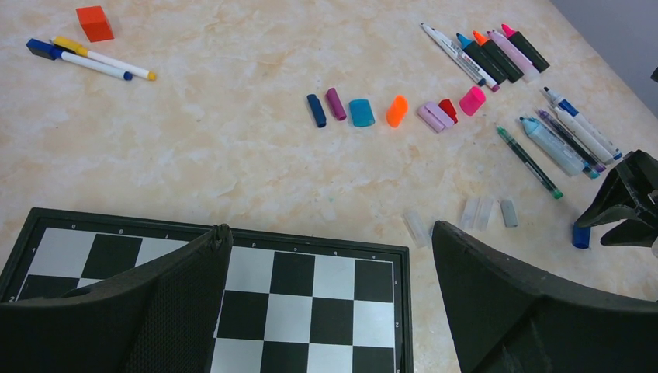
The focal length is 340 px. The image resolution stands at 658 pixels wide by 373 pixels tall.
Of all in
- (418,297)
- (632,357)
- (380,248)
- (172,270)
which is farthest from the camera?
(418,297)

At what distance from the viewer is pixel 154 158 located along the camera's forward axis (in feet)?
1.114

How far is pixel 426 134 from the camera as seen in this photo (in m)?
0.422

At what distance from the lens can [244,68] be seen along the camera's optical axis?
0.407 meters

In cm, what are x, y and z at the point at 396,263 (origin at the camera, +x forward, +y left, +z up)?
(30.6, -5.7, -7.0)

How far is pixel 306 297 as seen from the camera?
0.278 m

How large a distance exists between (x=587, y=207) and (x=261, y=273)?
413mm

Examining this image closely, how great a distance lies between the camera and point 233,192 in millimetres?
342

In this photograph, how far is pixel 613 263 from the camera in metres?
0.398

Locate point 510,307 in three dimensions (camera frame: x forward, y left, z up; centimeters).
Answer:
(8.5, -4.5, -3.1)

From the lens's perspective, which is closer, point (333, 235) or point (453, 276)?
point (453, 276)

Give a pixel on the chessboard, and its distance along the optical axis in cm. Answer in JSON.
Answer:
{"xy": [310, 295], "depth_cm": 27.9}

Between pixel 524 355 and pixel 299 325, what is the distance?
0.214 meters

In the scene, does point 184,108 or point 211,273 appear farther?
point 184,108

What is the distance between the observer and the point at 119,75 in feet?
1.196

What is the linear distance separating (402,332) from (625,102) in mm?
541

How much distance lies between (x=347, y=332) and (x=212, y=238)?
7.43 inches

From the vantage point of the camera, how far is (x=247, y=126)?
375 millimetres
